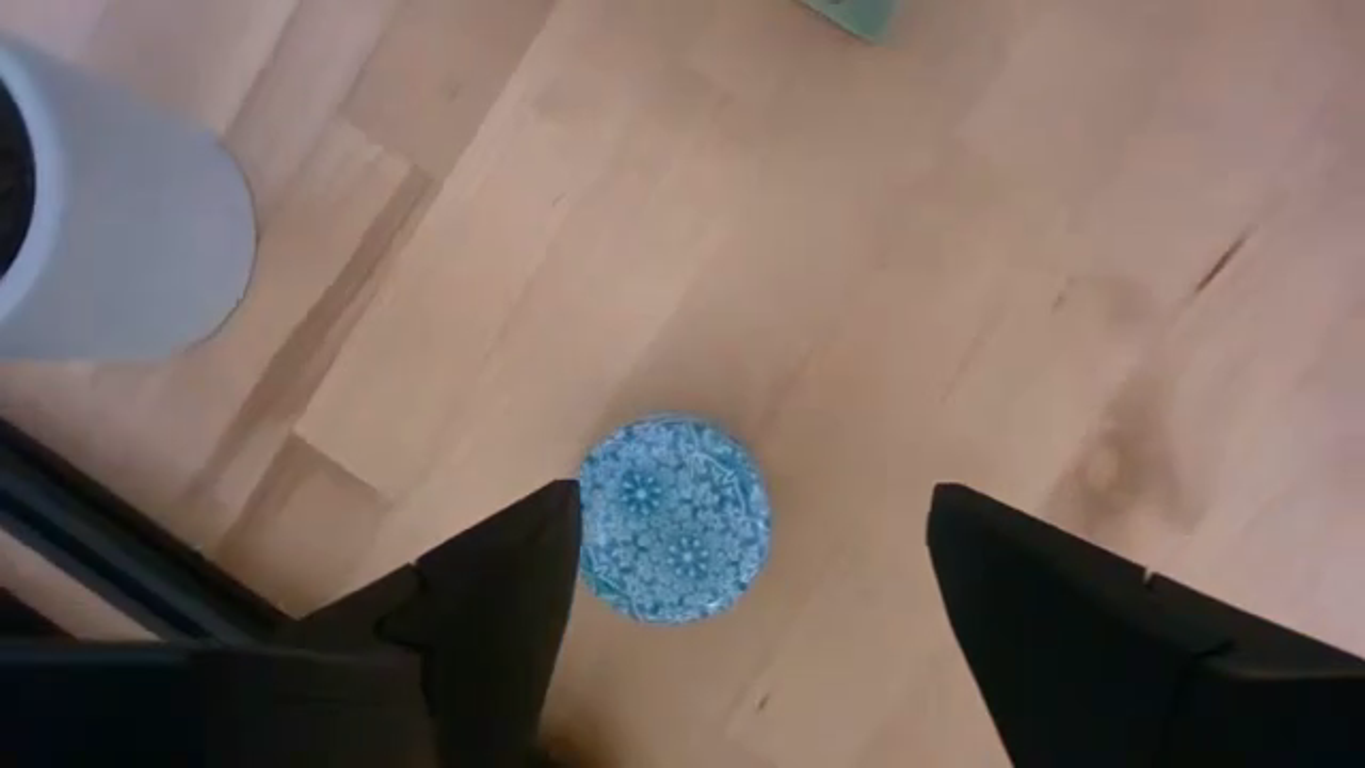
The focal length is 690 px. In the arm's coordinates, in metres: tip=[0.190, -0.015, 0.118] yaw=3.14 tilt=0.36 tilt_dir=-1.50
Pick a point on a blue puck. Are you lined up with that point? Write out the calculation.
Blue puck: at (677, 519)
Going straight down, the gripper lands at: (733, 458)
Gap right in the image ~ -0.017 m
Gap up in the image ~ -0.018 m
Image right, in the arm's axes = (cos(yaw), sin(yaw)) = (cos(3.14), sin(3.14)) = (-1.000, 0.002)
Image up, in the arm's axes = (-sin(yaw), cos(yaw)) = (-0.002, -1.000)
Move = gap right * image right + gap up * image up = -0.017 * (-1.000, 0.002) + (-0.018) * (-0.002, -1.000) = (0.017, 0.018) m
Target = tip + move = (0.190, -0.015) + (0.017, 0.018) = (0.207, 0.003) m
Length of the move = sqrt(0.017**2 + 0.018**2) = 0.025 m
Lined up (within 0.02 m)? 0.025 >= 0.02, so no
